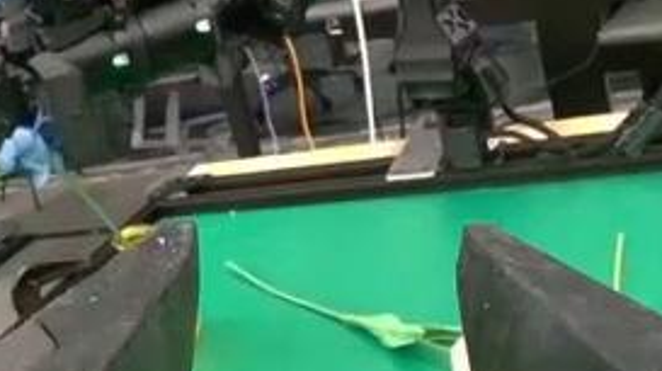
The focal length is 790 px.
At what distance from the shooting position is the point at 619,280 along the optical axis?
0.60m

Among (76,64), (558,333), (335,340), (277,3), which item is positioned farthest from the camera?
(335,340)

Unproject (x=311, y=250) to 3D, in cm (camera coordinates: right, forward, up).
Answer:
(-2.1, 76.4, -6.1)

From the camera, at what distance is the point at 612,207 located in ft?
2.33

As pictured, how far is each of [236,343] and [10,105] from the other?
0.940 ft

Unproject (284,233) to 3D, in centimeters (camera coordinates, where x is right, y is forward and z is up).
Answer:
(-4.9, 81.3, -4.8)

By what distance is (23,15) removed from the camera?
0.43m

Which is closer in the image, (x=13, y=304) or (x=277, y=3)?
(x=277, y=3)

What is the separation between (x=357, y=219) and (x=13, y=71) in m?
0.44

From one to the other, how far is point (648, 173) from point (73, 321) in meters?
0.75

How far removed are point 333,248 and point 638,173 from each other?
29.4cm

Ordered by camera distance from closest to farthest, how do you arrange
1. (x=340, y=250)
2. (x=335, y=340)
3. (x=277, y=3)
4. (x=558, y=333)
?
(x=558, y=333) → (x=277, y=3) → (x=335, y=340) → (x=340, y=250)

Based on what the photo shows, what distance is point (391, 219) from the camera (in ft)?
2.58

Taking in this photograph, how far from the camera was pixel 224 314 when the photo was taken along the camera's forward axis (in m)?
0.69

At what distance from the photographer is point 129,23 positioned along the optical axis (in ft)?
1.54

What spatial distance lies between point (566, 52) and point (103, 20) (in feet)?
2.44

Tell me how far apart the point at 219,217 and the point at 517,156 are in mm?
333

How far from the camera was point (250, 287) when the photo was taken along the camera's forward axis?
2.366ft

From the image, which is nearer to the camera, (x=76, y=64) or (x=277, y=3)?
(x=76, y=64)

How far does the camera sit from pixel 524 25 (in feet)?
3.43

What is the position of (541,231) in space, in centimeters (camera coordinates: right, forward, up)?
(18.0, 70.1, -3.8)

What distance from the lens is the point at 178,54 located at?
0.49 m

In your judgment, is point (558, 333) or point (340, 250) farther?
point (340, 250)
